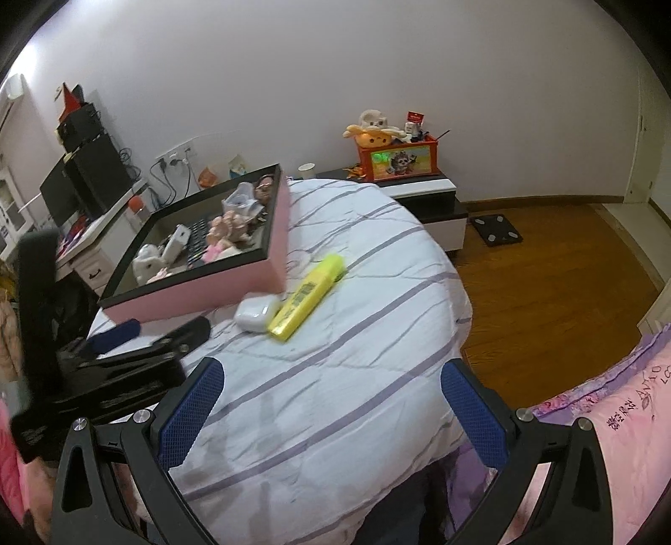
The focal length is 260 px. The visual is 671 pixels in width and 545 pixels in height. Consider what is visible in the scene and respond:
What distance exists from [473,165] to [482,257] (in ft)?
1.741

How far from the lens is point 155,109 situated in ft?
2.815

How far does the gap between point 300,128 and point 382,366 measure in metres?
1.169

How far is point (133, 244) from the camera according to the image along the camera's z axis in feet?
1.149

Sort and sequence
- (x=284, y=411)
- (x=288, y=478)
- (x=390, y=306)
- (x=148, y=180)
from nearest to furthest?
1. (x=288, y=478)
2. (x=284, y=411)
3. (x=390, y=306)
4. (x=148, y=180)

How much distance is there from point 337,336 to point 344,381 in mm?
42

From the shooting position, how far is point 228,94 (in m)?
0.904

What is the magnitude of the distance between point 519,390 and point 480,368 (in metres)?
0.184

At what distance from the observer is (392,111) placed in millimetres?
1026

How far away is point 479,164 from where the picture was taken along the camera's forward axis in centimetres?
121.3

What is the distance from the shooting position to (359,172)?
3.679 ft

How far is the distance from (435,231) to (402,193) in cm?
22.8

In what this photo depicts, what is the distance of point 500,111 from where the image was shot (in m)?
0.974

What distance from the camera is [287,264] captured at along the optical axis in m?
0.296

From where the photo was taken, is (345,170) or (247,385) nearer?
(247,385)

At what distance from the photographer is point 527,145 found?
109.2 centimetres

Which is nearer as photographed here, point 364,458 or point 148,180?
point 364,458

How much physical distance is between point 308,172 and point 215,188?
75.0 centimetres

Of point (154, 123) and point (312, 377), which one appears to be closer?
point (312, 377)

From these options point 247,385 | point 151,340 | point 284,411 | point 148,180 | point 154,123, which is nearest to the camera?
point 284,411

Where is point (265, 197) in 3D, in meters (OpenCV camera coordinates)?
(-0.106, -0.115, 0.373)

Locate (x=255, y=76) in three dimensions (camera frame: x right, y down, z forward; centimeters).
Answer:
(-34.2, -86.7, 86.6)

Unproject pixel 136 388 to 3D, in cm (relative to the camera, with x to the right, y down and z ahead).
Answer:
(-9.8, 5.5, 9.0)
